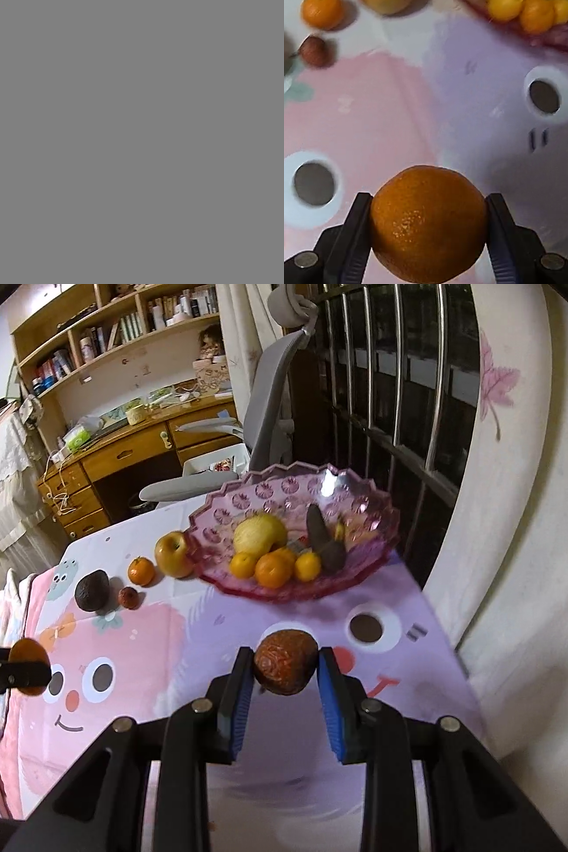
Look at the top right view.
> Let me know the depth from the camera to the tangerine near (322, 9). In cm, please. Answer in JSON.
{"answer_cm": 27.0}
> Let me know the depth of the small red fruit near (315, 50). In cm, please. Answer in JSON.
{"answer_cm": 26.8}
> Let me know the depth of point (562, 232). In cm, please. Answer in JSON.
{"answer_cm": 28.5}
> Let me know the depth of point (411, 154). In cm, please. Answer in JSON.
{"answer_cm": 28.4}
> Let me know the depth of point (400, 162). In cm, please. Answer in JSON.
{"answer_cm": 28.1}
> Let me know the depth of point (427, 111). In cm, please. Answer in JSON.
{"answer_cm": 29.5}
